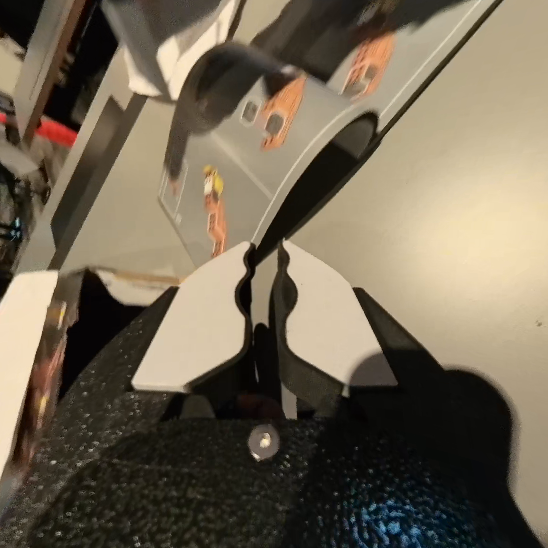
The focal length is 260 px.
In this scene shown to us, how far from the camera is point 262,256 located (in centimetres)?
18.5

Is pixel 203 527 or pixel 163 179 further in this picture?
pixel 163 179

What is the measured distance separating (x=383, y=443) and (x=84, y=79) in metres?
1.843

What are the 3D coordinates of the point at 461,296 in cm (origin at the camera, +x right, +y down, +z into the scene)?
(8.5, 1.0, 12.0)

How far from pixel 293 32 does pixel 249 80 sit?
3.29 inches

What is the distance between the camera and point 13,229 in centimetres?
357.3

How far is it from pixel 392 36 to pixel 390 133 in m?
0.059

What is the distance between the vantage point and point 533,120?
11.3 cm

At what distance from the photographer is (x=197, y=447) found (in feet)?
0.160

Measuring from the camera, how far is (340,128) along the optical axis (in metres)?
0.125

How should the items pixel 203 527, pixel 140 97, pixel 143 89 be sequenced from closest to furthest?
pixel 203 527 < pixel 143 89 < pixel 140 97

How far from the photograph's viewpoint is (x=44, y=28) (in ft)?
4.126

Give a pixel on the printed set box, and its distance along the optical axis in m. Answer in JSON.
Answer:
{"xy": [10, 374], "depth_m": 0.183}

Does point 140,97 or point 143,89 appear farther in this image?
point 140,97

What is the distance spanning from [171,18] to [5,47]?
166.97 inches

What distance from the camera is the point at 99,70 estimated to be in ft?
4.903

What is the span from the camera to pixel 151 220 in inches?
10.74

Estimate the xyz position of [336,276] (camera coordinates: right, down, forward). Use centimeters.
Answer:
(2.4, 0.1, 10.1)
